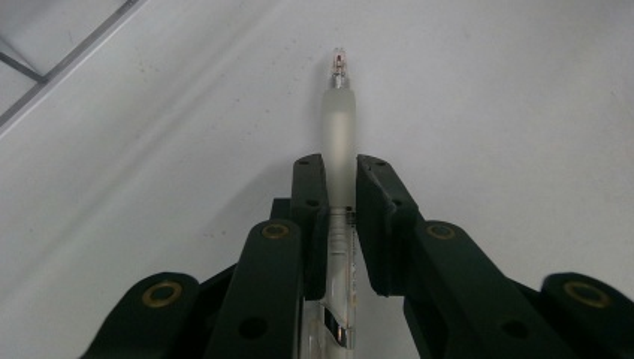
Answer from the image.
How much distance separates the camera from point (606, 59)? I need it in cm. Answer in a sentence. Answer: I'd estimate 13.5 centimetres.
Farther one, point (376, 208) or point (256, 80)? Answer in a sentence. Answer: Point (256, 80) lies farther out.
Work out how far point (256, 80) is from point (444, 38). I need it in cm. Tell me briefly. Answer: 7.6 centimetres
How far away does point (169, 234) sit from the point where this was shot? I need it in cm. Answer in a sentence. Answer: I'd say 10.8 centimetres.
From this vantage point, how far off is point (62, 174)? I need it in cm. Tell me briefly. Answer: Roughly 10.6 centimetres from the viewpoint.
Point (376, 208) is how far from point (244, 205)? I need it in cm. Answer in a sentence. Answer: They're about 5.0 centimetres apart.
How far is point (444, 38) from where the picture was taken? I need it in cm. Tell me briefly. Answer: Somewhere near 12.8 centimetres.
